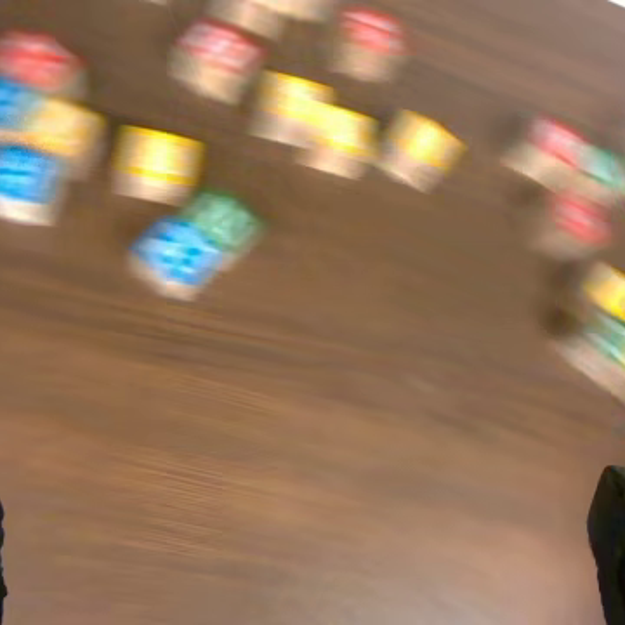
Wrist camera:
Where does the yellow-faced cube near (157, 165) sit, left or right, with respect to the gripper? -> Left
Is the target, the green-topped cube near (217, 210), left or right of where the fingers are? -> Left
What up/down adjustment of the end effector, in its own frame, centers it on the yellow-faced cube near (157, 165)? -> Up 0.006 m
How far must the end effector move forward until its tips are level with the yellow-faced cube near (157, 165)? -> About 0.256 m
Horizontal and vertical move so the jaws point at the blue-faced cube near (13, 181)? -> Left 0.141 m, up 0.004 m
